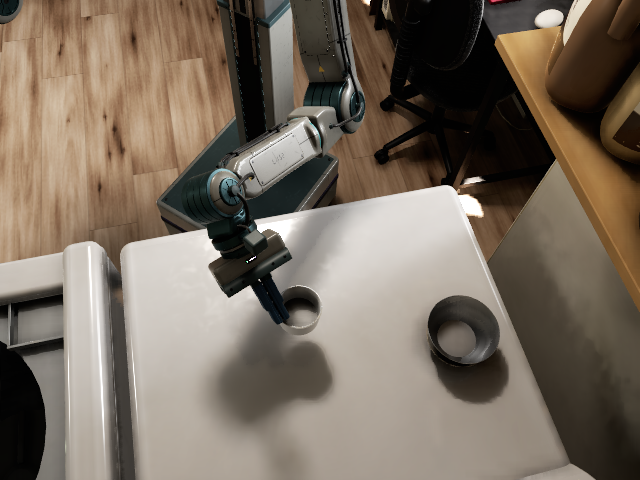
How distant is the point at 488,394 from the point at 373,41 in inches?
83.30

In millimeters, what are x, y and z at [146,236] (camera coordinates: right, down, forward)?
(-664, -13, 2097)

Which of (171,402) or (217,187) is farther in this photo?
(171,402)

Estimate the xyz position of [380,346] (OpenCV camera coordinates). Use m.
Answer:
(0.105, 0.186, 0.955)

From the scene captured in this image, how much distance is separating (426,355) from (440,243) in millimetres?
227

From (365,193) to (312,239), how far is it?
120.3 cm

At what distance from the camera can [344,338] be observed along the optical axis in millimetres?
959

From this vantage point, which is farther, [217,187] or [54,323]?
[54,323]

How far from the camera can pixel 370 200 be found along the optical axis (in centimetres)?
110.3

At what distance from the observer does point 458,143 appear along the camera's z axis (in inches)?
93.03

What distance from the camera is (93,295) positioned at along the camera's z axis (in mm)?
970

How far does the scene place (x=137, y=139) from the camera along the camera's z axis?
2319mm

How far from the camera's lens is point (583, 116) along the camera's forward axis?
661 millimetres

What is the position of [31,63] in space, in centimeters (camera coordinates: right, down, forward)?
(-132.2, -80.9, 251.0)

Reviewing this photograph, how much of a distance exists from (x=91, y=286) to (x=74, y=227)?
1257mm

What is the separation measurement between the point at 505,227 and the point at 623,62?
1.644 meters

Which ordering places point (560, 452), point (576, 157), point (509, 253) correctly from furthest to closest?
point (509, 253) → point (560, 452) → point (576, 157)

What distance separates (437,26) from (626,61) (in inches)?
44.09

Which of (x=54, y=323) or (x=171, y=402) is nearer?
(x=171, y=402)

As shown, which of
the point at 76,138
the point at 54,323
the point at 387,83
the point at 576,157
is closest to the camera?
the point at 576,157

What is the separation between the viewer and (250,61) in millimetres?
1509

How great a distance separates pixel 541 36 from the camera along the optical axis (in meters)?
0.726

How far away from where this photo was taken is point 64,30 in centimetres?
261.9
